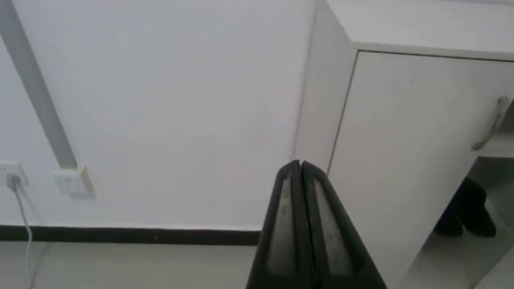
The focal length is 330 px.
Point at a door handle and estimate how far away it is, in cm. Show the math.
Position in the image: (503, 100)
Endpoints: (477, 151), (507, 97)
Size in the image = sqrt((507 - 477)^2 + (151 - 97)^2) = 62 px
True size: about 7.8 cm
Distance = focal length * true size / size in the image = 330 * 7.8 / 62 = 41.5 cm
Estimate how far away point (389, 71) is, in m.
0.370
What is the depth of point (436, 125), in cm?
42.7
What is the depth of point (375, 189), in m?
0.497
